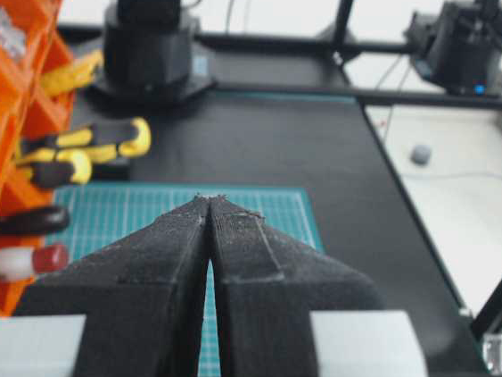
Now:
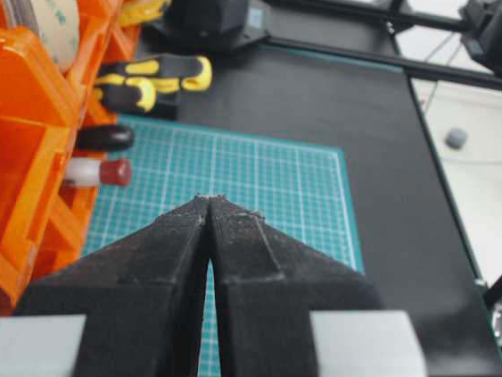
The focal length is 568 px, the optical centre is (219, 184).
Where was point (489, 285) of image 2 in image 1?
[475, 314]
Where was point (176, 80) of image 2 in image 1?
[112, 147]
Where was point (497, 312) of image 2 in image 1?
[486, 343]
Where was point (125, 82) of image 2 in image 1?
[55, 157]
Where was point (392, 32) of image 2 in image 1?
[340, 63]
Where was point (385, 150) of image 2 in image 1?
[348, 184]
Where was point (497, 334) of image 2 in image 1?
[490, 366]
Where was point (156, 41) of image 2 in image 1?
[100, 101]
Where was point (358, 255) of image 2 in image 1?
hidden
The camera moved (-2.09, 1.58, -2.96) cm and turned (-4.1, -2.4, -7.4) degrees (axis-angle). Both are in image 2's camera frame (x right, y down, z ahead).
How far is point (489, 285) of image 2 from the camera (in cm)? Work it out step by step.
In image 1: (475, 314)
Lens distortion: small
Without the rotation = (475, 314) rotated by (4.1, 2.4, 7.4) degrees = (483, 307)
Disparity in y = 307 − 285 = 22 px
Pixels from centre = 307 − 184 = 123 px
Depth = (focal length × move down − pixels from centre × move ahead) ÷ disparity = (568 × 1.58 − 123 × (-2.96)) ÷ 22 = (897.44 − (-364.08)) ÷ 22 = 1261.52 ÷ 22 = 57.3 cm
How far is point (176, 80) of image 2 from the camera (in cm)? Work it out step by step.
In image 1: (112, 147)
Lens distortion: small
Without the rotation = (112, 147) rotated by (4.1, 2.4, 7.4) degrees = (144, 94)
Disparity in x = 144 − 176 = -32 px
Pixels from centre = 144 − 219 = -75 px
Depth = (focal length × move right − pixels from centre × move ahead) ÷ disparity = (568 × (-2.09) − (-75) × (-2.96)) ÷ (-32) = (-1187.12 − 222) ÷ (-32) = -1409.12 ÷ (-32) = 44.0 cm
